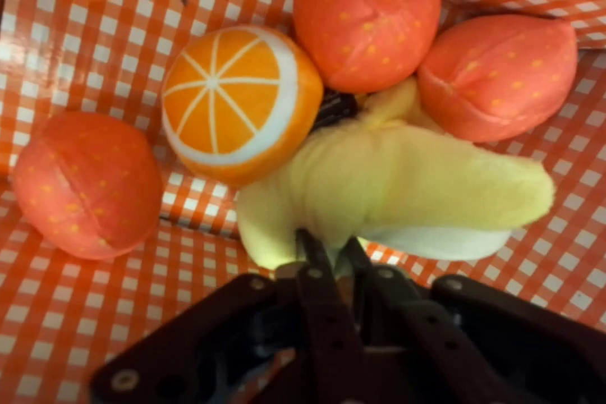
width (the orange) (cm): 5.6
estimated depth of the banana toy (cm): 14.5
